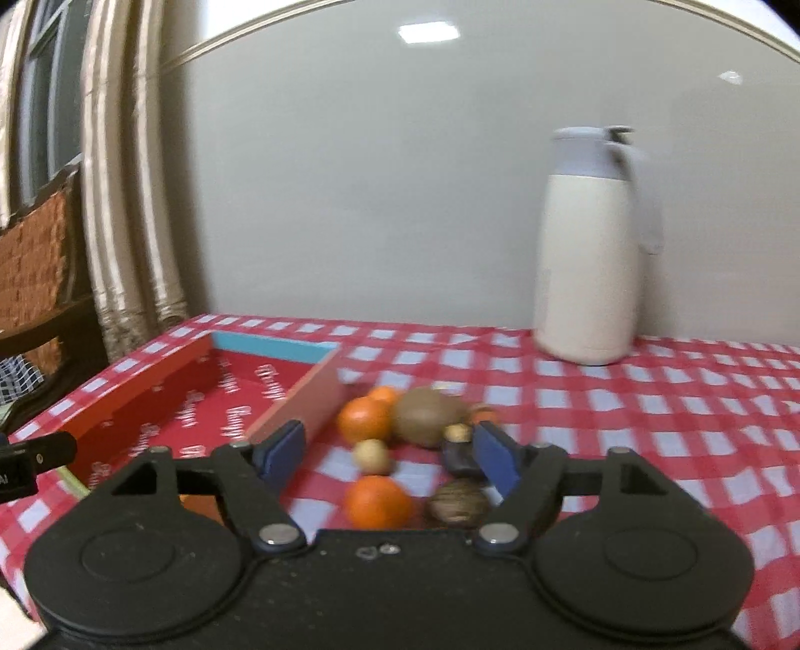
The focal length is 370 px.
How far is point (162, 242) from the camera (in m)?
0.59
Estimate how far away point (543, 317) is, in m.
0.41
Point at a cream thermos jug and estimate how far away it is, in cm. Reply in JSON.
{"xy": [601, 217], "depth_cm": 31.9}
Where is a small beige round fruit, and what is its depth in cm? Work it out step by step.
Location: (370, 454)
Edges: (353, 457), (391, 457)
Size in pixels = 391 - 353 = 38 px
Physical size ≈ 2.7 cm
Depth = focal length * physical size / size in pixels = 370 * 2.7 / 38 = 26.3 cm
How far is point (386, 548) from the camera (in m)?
0.05
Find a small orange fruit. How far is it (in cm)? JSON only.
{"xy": [376, 504], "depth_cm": 19.9}
